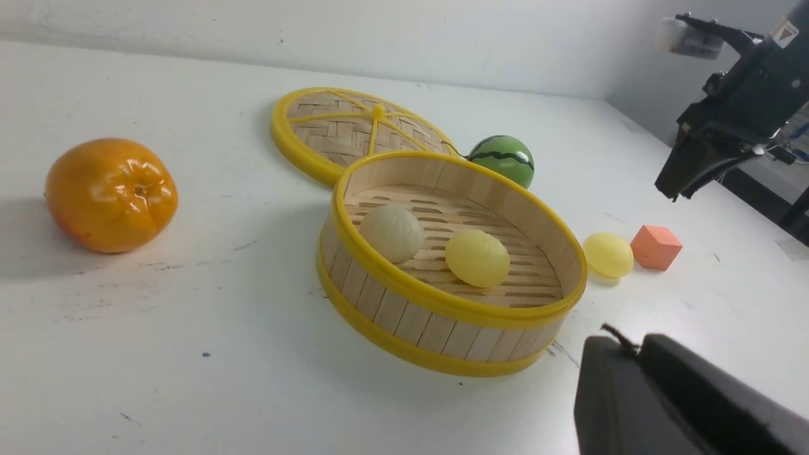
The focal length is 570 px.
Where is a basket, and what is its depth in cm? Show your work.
Position in the image: (470, 330)
Endpoints: (331, 202), (559, 326)
Apparent size = √((559 - 331)² + (326 - 202)²) = 260 px
True size ≈ 19.8 cm
Depth = focal length · true size / apparent size = 570 · 19.8 / 260 = 43.4 cm
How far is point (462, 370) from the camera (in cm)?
42.3
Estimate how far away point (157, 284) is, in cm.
40.1
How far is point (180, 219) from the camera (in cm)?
46.5
